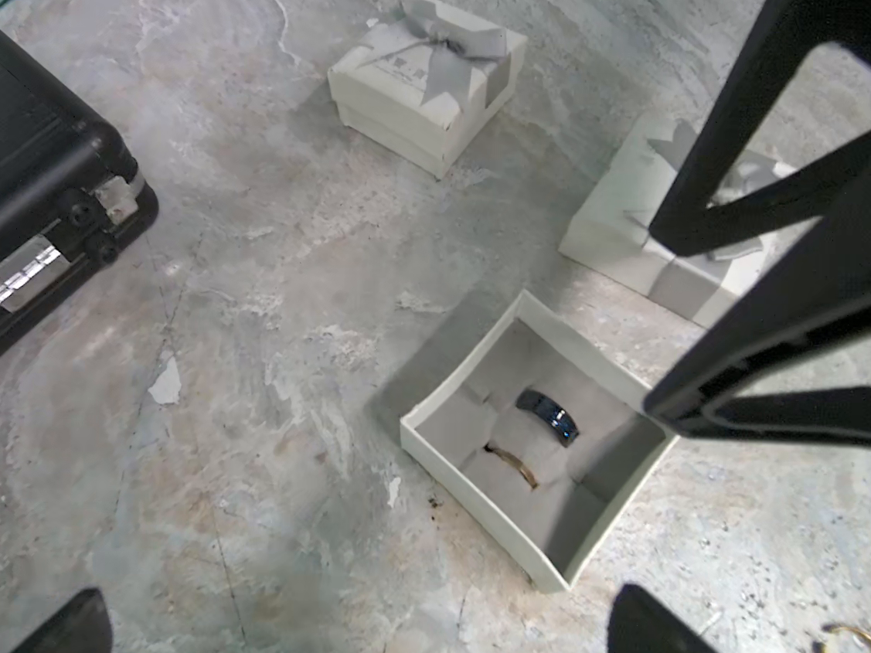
Q: Operator question: how far should I jog the arm left/right and up/down to center on the grey satin ribbon at (463, 51)? (Unit: centimetres) Answer in JSON. Count left and up as positive.
A: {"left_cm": -5.3, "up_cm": 7.7}
Q: State the distance between the gripper fingertips and the white box at (550, 524). (Unit: centimetres) Answer in JSON.
A: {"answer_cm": 11.2}
Q: Would moving the gripper 31 cm in its pointing direction leave it still before the grey satin ribbon at (463, 51)? Answer in JSON.
A: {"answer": false}
